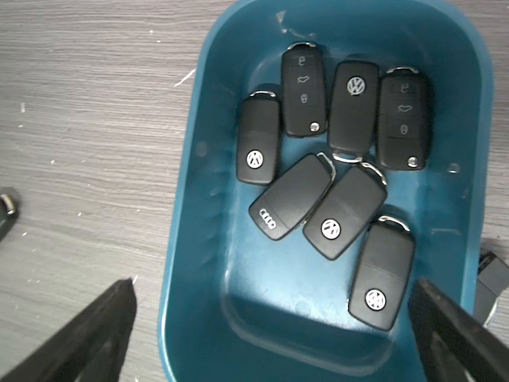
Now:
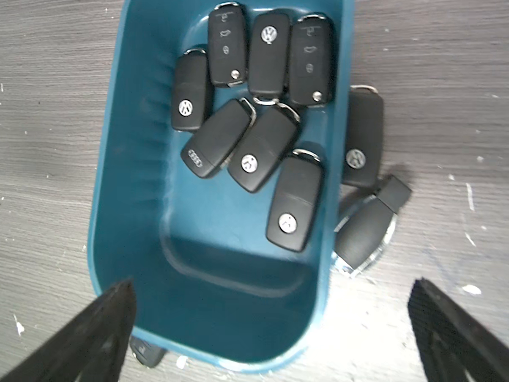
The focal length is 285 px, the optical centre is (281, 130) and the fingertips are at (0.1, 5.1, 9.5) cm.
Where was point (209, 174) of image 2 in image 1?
[283, 236]
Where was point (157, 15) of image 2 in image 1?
[232, 56]
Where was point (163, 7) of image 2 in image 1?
[239, 47]
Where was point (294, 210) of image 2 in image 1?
[384, 286]
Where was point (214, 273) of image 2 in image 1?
[280, 341]
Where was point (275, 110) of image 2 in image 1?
[359, 170]
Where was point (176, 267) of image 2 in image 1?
[236, 331]
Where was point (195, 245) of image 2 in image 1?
[259, 308]
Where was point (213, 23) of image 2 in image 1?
[288, 66]
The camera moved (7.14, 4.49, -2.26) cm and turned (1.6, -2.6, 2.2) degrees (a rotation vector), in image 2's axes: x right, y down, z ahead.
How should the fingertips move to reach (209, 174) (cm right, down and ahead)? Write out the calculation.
Same point in image 1: (283, 236)
Lens distortion: small
Without the rotation = (283, 236) rotated by (-1.6, 2.6, -2.2) degrees = (300, 245)
Parallax in x = 300 − 209 = 91 px
Pixels from centre = 300 − 281 = 19 px
Depth = (focal length × move right − pixels from centre × move ahead) ÷ parallax = (285 × 7.14 − 19 × (-2.26)) ÷ 91 = (2034.9 − (-42.94)) ÷ 91 = 2077.84 ÷ 91 = 22.8 cm
Right of the camera ≈ -5.7 cm
Down from the camera ≈ 3.2 cm
From the fingertips = (right, down, depth) − fingertips = (-5.7, 3.2, 22.8) − (0.1, 5.1, 9.5) = (-5.8, -1.9, 13.3) cm
Between the fingers? no
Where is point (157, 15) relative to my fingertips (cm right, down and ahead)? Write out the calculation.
Same point in image 1: (232, 56)
Lens distortion: small
Without the rotation = (232, 56) rotated by (-1.6, 2.6, -2.2) degrees = (243, 67)
Parallax in x = 243 − 157 = 86 px
Pixels from centre = 243 − 281 = -38 px
Depth = (focal length × move right − pixels from centre × move ahead) ÷ parallax = (285 × 7.14 − (-38) × (-2.26)) ÷ 86 = (2034.9 − 85.88) ÷ 86 = 1949.02 ÷ 86 = 22.7 cm
Right of the camera ≈ -9.9 cm
Down from the camera ≈ -8.5 cm
From the fingertips = (right, down, depth) − fingertips = (-9.9, -8.5, 22.7) − (0.1, 5.1, 9.5) = (-10.0, -13.6, 13.2) cm
Between the fingers? no
